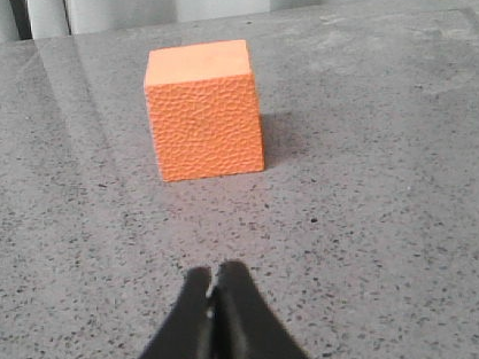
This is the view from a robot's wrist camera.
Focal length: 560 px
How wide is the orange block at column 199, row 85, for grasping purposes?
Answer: 57 mm.
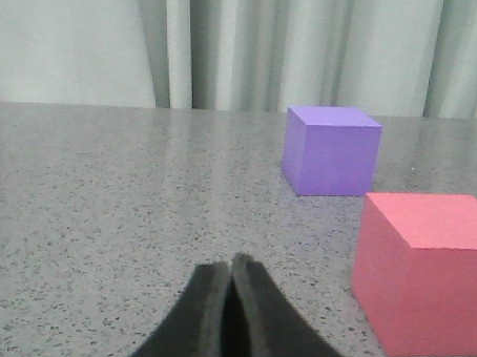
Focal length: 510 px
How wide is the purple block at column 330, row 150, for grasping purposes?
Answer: 78 mm.
